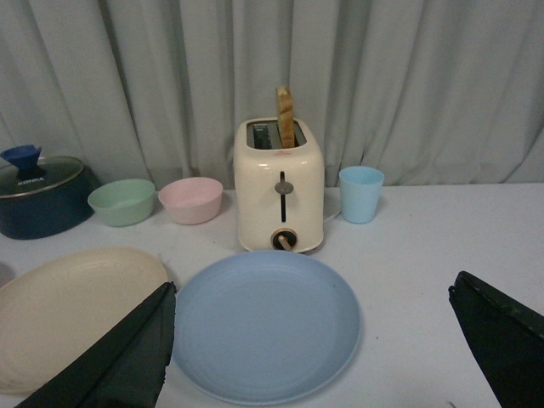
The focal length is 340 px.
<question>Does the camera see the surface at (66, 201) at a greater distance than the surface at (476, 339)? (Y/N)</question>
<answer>Y.</answer>
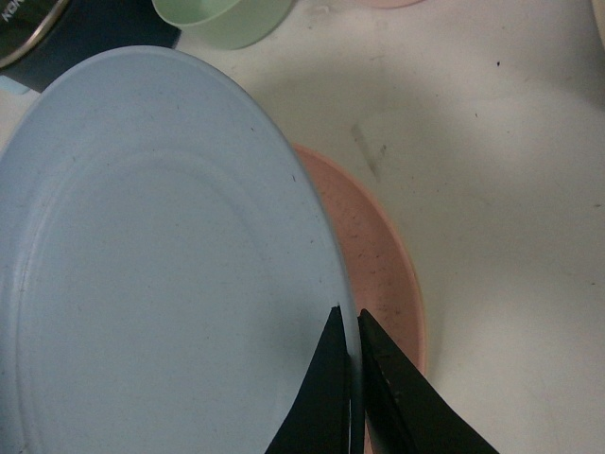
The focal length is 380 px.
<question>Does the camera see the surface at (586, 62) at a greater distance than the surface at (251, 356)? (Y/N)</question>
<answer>Y.</answer>
